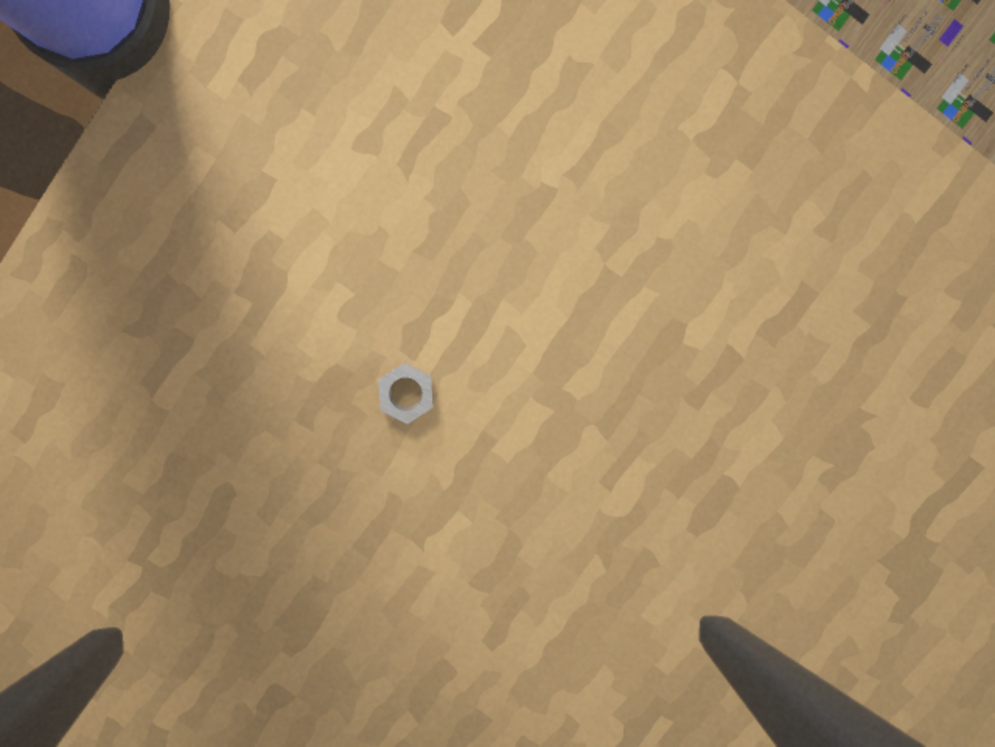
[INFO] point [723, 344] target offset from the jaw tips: 0.197 m to the right; 0.030 m up; 0.263 m forward
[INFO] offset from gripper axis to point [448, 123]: 0.022 m to the right; 0.165 m up
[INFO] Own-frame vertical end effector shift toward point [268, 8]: Up
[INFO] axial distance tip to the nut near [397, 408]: 0.251 m
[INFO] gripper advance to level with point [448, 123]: 0.272 m
